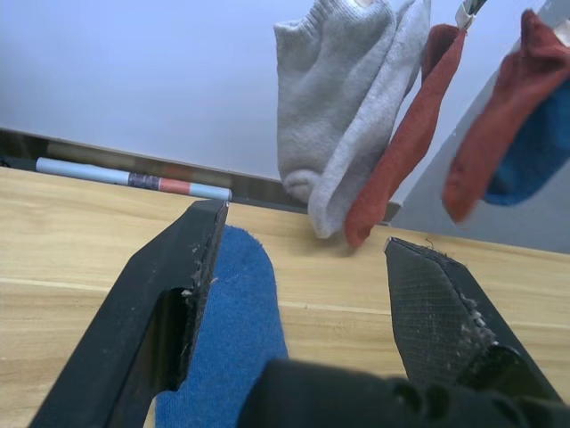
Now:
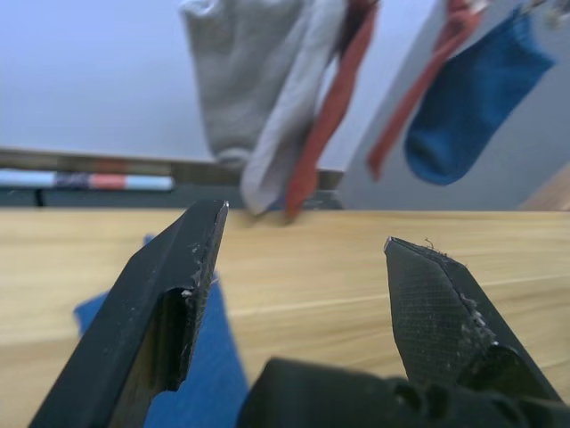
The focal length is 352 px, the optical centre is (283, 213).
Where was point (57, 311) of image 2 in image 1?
hidden
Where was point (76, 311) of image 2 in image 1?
hidden
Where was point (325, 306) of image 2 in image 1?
[370, 317]
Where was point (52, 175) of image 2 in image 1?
[127, 174]
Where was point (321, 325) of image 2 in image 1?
[365, 335]
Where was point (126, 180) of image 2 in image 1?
[190, 187]
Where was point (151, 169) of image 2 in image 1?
[214, 180]
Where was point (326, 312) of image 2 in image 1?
[370, 323]
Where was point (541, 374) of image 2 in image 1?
on the gripper
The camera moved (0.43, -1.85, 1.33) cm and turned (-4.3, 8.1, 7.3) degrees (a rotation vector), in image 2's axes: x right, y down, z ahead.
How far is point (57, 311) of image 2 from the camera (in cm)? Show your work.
Same point in image 1: hidden, so can't triangulate
Depth ≈ 23.1 cm
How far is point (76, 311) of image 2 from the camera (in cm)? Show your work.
Same point in image 1: hidden, so can't triangulate
Depth ≈ 23.1 cm
